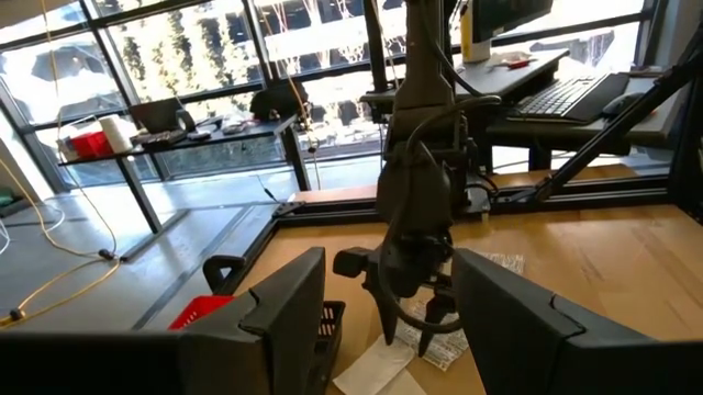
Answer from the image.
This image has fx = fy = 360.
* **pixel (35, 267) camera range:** 2.7m
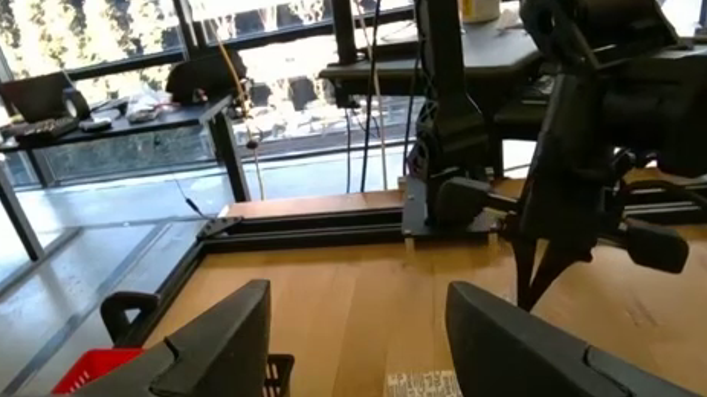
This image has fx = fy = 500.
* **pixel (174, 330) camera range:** 0.6m
